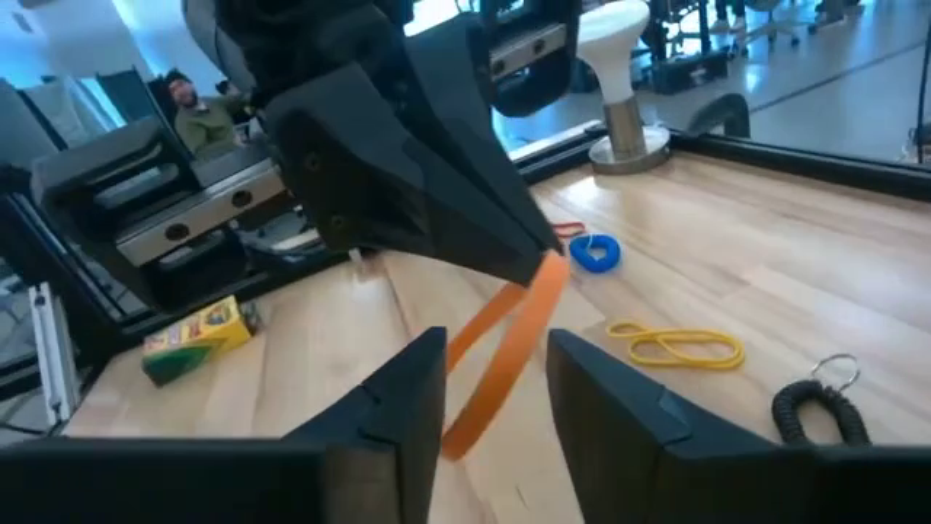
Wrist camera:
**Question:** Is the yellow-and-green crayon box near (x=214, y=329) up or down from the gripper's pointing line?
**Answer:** Move the gripper down.

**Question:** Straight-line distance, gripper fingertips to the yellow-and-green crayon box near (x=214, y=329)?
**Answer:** It measures 44.7 cm.

